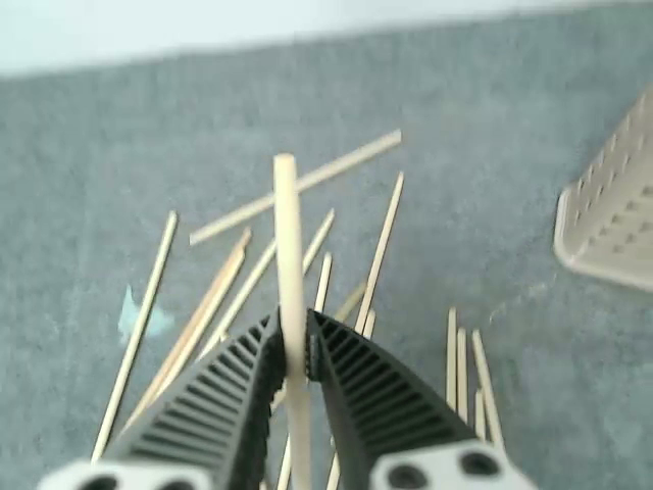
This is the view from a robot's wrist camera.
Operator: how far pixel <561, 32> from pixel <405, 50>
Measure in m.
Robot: 0.15 meters
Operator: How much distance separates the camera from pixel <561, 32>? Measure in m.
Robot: 0.43 meters
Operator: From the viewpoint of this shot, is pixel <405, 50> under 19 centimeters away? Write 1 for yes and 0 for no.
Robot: 0
